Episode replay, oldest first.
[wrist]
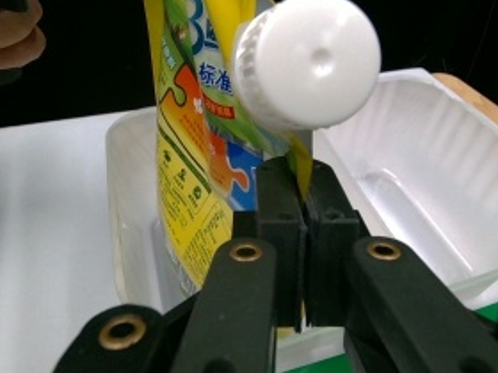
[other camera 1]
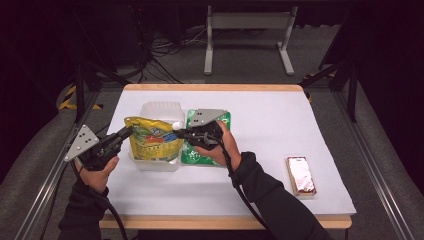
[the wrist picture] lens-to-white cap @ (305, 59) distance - 0.08 m
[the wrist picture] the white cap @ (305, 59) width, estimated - 0.03 m
